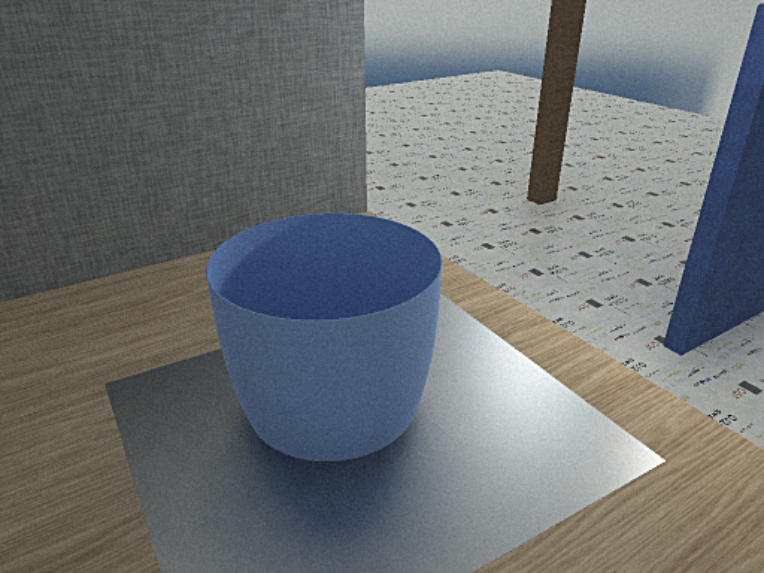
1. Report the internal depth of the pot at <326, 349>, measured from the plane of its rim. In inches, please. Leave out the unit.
7.4
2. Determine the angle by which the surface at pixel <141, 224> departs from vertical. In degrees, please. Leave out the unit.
0
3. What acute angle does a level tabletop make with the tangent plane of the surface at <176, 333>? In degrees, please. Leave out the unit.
0
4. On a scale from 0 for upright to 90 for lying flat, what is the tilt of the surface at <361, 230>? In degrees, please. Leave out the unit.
0
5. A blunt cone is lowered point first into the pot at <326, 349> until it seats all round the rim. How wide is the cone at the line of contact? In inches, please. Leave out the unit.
9.5
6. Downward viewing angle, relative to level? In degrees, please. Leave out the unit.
30
